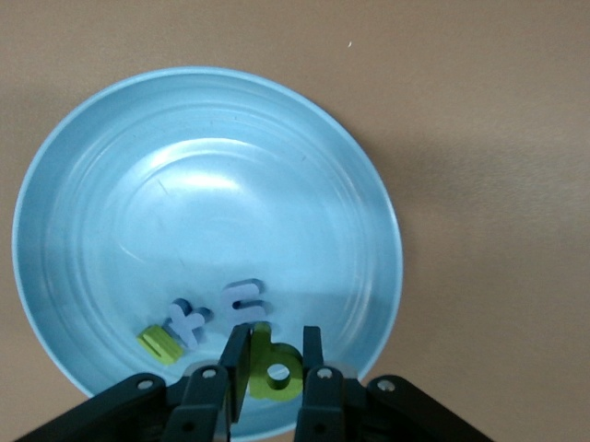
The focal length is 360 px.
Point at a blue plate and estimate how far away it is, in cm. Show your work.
Pixel: (189, 181)
Edges: (13, 239), (392, 213)
Span in pixels = √((392 - 13)² + (239 - 213)²) = 380 px
Actual span ≈ 18.9 cm
Depth = focal length · actual span / span in pixels = 360 · 18.9 / 380 = 17.9 cm
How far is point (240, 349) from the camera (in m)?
0.139
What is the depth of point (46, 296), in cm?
19.2
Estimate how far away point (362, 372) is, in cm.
18.7
